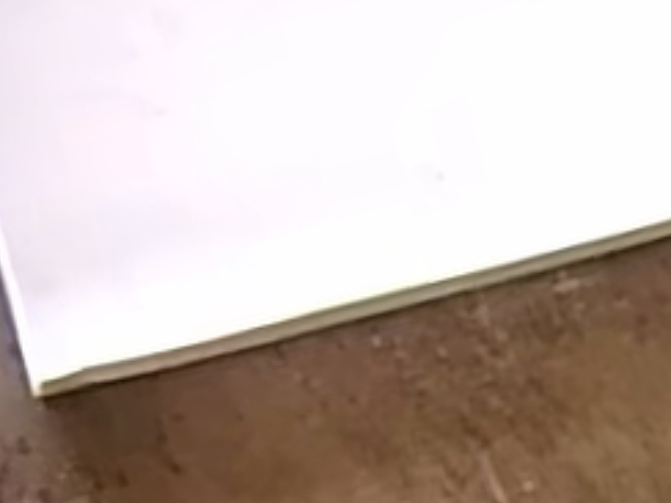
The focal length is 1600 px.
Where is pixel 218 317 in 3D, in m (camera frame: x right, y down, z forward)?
(-0.035, 0.020, 0.483)

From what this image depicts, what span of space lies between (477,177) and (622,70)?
0.205 feet

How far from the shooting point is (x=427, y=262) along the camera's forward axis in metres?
0.497

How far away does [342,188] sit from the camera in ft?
1.667

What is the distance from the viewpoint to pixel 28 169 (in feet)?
1.657

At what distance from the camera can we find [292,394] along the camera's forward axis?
1.567ft

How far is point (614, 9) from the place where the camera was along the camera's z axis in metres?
0.537

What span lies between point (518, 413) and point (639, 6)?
0.492 feet

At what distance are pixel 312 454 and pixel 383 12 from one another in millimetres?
158

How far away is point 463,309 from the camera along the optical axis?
0.492 m

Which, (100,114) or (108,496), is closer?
(108,496)

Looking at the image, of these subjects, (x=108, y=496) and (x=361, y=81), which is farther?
(x=361, y=81)

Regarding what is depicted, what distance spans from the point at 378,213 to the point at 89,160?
0.093 meters

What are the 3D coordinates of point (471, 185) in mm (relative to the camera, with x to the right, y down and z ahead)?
(43, -21, 511)

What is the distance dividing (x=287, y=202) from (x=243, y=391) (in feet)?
0.213

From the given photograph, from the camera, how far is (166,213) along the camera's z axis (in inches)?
19.69

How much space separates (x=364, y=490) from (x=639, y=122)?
152mm

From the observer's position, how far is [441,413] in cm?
47.8

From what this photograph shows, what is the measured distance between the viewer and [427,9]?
54.0 centimetres

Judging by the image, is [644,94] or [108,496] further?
[644,94]

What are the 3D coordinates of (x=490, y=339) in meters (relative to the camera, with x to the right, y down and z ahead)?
(0.047, 0.027, 0.489)
